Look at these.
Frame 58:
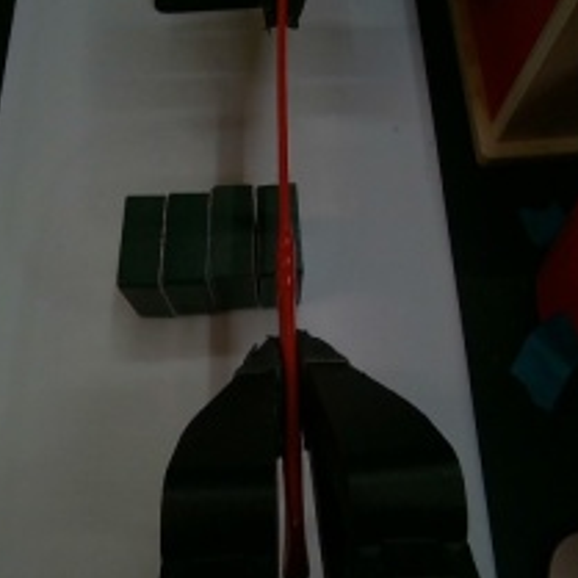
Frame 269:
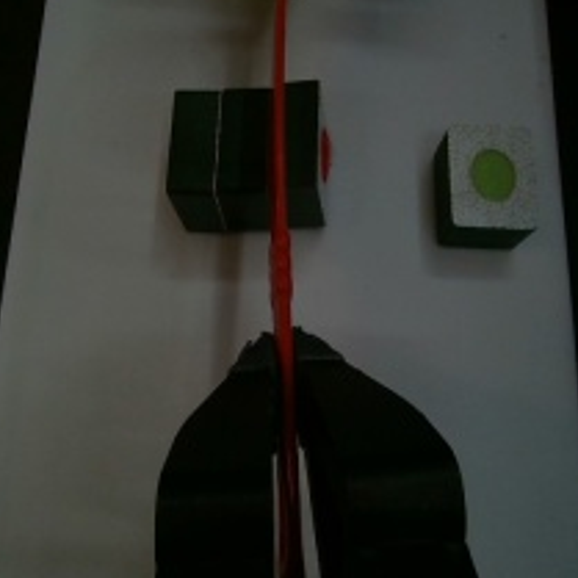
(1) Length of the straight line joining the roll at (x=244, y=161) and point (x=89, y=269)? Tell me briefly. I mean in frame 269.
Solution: Around 3.2 inches.
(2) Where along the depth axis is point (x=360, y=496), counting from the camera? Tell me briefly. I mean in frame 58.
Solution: 2.8 inches or so.
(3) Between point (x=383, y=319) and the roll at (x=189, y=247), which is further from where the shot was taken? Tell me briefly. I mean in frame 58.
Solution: Point (x=383, y=319), I'd say.
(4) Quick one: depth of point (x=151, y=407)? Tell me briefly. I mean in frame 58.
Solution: I'd say 8.6 inches.
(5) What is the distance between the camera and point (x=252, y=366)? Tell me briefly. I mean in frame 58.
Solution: I'd estimate 4.3 inches.
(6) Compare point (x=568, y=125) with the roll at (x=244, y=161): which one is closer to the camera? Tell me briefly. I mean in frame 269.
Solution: The roll at (x=244, y=161) is nearer.
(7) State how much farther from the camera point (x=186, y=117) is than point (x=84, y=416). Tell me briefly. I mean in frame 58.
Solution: Looks like 1.9 inches.
